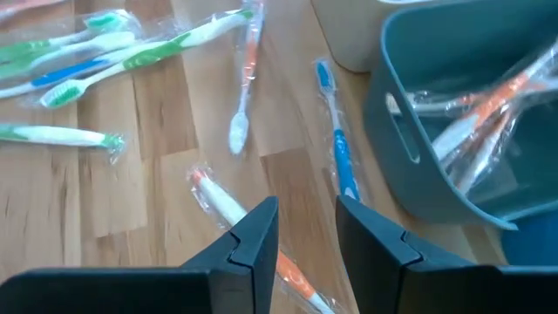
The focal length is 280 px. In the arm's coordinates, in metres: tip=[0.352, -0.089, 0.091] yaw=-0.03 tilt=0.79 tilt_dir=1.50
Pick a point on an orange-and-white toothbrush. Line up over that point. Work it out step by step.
Orange-and-white toothbrush: pixel (294, 276)
Where the gripper would land: (294, 243)
Error right in the picture ≈ 0.000 m
Error up in the picture ≈ -0.021 m
Picture right, in the arm's axes = (cos(yaw), sin(yaw)) = (cos(-0.03), sin(-0.03)) = (1.000, -0.030)
Picture up, in the arm's axes = (-sin(yaw), cos(yaw)) = (0.030, 1.000)
Move = error right × picture right + error up × picture up = 0.000 × (1.000, -0.030) + (-0.021) × (0.030, 1.000) = (-0.001, -0.021) m
New position = tip + move = (0.352, -0.089) + (-0.001, -0.021) = (0.351, -0.110) m
Distance to move = √((-0.001)² + (-0.021)²) = 0.021 m
Lined up already (within 0.02 m)? 0.021 ≥ 0.02, so no
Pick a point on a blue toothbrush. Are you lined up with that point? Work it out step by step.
Blue toothbrush: pixel (338, 143)
Where the gripper would land: (294, 243)
Error right in the picture ≈ 0.036 m
Error up in the picture ≈ 0.076 m
Picture right, in the arm's axes = (cos(yaw), sin(yaw)) = (cos(-0.03), sin(-0.03)) = (1.000, -0.030)
Picture up, in the arm's axes = (-sin(yaw), cos(yaw)) = (0.030, 1.000)
Move = error right × picture right + error up × picture up = 0.036 × (1.000, -0.030) + 0.076 × (0.030, 1.000) = (0.038, 0.075) m
New position = tip + move = (0.352, -0.089) + (0.038, 0.075) = (0.390, -0.014) m
Distance to move = √(0.038² + 0.075²) = 0.084 m
Lined up (within 0.02 m)? 0.084 ≥ 0.02, so no
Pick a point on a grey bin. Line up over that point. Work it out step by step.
Grey bin: pixel (453, 113)
Where the gripper would land: (294, 243)
Error right in the picture ≈ 0.126 m
Error up in the picture ≈ 0.096 m
Picture right, in the arm's axes = (cos(yaw), sin(yaw)) = (cos(-0.03), sin(-0.03)) = (1.000, -0.030)
Picture up, in the arm's axes = (-sin(yaw), cos(yaw)) = (0.030, 1.000)
Move = error right × picture right + error up × picture up = 0.126 × (1.000, -0.030) + 0.096 × (0.030, 1.000) = (0.129, 0.092) m
New position = tip + move = (0.352, -0.089) + (0.129, 0.092) = (0.481, 0.003) m
Distance to move = √(0.129² + 0.092²) = 0.158 m
Lined up already (within 0.02 m)? 0.158 ≥ 0.02, so no
